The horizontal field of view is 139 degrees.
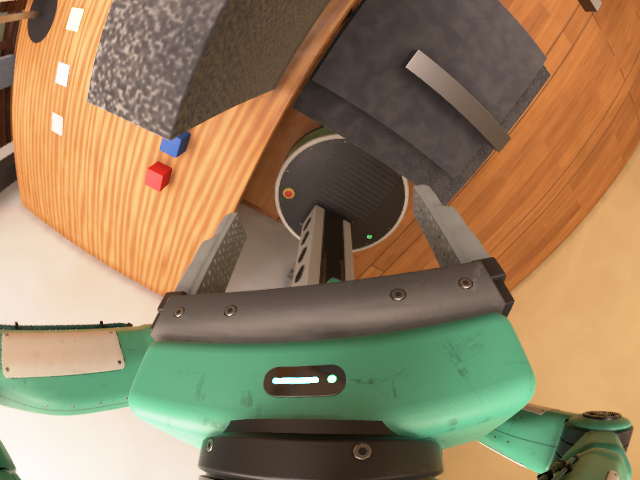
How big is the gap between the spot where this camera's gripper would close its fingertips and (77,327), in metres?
0.304

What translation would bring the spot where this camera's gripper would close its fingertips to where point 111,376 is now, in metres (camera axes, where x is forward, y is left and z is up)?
(0.014, 0.208, -0.151)

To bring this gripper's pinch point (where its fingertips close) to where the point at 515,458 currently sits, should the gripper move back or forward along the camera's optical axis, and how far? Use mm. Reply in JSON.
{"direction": "forward", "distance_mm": 45}

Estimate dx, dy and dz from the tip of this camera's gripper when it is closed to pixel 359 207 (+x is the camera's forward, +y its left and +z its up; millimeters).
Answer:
(953, -165, 121)

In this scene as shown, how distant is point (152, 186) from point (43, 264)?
0.640 metres

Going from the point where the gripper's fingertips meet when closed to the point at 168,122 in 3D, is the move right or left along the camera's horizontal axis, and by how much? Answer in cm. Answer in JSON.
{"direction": "left", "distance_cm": 10.1}

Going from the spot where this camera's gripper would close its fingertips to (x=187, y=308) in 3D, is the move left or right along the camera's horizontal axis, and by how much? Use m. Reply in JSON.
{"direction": "left", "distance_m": 0.048}

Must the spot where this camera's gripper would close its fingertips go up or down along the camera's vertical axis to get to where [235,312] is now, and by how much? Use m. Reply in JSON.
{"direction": "down", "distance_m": 0.040}

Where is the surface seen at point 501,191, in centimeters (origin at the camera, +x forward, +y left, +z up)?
(129.1, -107.1, 28.6)

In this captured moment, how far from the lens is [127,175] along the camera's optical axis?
53.7cm

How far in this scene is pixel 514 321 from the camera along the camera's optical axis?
164.3cm

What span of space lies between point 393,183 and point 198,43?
1.007m

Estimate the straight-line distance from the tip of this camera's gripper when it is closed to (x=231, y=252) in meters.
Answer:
0.062

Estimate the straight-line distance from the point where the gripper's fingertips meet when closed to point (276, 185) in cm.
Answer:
95.2

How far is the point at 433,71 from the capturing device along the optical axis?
0.416 meters

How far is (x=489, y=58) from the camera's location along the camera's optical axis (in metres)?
0.432

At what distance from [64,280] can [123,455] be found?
597 mm

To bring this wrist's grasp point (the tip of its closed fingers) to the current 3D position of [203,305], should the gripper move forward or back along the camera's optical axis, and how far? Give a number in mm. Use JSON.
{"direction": "back", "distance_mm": 83}

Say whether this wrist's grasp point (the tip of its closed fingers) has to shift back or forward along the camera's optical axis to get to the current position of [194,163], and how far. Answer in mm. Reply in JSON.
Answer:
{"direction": "forward", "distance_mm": 357}

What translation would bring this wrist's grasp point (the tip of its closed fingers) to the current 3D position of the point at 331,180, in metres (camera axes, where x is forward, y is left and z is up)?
(0.885, -0.043, 0.222)
